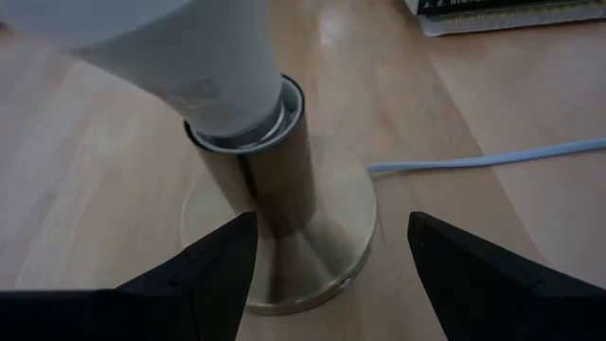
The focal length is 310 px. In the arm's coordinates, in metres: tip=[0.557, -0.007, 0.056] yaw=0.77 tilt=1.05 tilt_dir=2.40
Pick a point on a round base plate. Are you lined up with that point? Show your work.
Round base plate: at (310, 261)
Going straight down, the gripper lands at: (337, 267)
Error right in the image ~ -0.011 m
Error up in the image ~ 0.003 m
Image right, in the arm's axes = (cos(yaw), sin(yaw)) = (cos(0.77), sin(0.77)) = (0.718, 0.696)
Image up, in the arm's axes = (-sin(yaw), cos(yaw)) = (-0.696, 0.718)
Move = error right * image right + error up * image up = -0.011 * (0.718, 0.696) + 0.003 * (-0.696, 0.718) = (-0.010, -0.006) m
New position = tip + move = (0.557, -0.007) + (-0.010, -0.006) = (0.547, -0.013) m
Distance to move = sqrt((-0.010)**2 + (-0.006)**2) = 0.012 m
Lined up (within 0.02 m)? 0.012 < 0.02, so yes
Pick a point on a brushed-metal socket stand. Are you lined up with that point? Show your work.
Brushed-metal socket stand: at (327, 221)
Going straight down, the gripper lands at: (337, 267)
Error right in the image ~ -0.003 m
Error up in the image ~ 0.023 m
Image right, in the arm's axes = (cos(yaw), sin(yaw)) = (cos(0.77), sin(0.77)) = (0.718, 0.696)
Image up, in the arm's axes = (-sin(yaw), cos(yaw)) = (-0.696, 0.718)
Move = error right * image right + error up * image up = -0.003 * (0.718, 0.696) + 0.023 * (-0.696, 0.718) = (-0.018, 0.014) m
New position = tip + move = (0.557, -0.007) + (-0.018, 0.014) = (0.539, 0.007) m
Distance to move = sqrt((-0.018)**2 + 0.014**2) = 0.023 m
Lined up (within 0.02 m)? 0.023 >= 0.02, so no
